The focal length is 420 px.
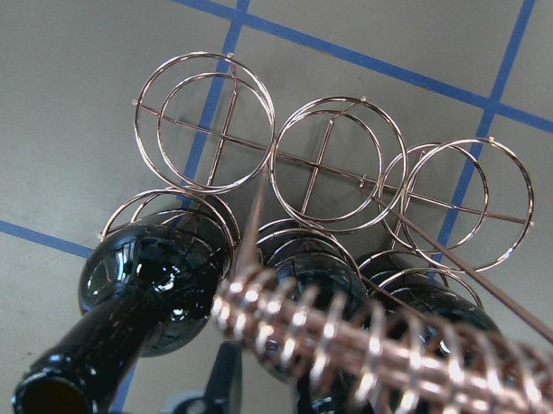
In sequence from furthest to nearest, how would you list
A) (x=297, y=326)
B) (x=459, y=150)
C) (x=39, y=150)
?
(x=39, y=150) > (x=459, y=150) > (x=297, y=326)

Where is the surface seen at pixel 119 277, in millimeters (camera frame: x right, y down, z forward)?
(-74, 33, 198)

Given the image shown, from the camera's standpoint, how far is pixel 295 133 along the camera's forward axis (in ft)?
1.208

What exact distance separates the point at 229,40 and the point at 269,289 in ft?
0.833

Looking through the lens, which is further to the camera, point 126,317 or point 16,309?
point 16,309

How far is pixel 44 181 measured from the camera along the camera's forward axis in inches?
14.67

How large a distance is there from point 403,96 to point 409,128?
1.11 inches

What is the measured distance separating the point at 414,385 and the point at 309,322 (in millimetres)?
43

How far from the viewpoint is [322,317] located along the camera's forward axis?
16.2 cm

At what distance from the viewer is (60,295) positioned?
385 mm

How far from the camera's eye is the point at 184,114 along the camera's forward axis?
366 mm

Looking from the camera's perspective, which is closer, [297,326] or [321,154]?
[297,326]

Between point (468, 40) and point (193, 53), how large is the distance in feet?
0.785

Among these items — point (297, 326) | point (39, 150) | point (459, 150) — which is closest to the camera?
point (297, 326)

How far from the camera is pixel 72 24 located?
1.172 feet

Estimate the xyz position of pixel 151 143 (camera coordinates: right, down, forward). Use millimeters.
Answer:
(-110, -56, 370)

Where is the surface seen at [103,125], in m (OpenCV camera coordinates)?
(-0.151, -0.071, 0.367)

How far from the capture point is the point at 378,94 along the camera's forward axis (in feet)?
1.201

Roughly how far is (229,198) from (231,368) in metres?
0.225

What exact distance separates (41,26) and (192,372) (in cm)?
33.4

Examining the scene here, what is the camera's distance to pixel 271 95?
365 mm

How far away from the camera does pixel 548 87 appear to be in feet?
1.203

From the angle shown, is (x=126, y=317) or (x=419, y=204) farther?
(x=419, y=204)
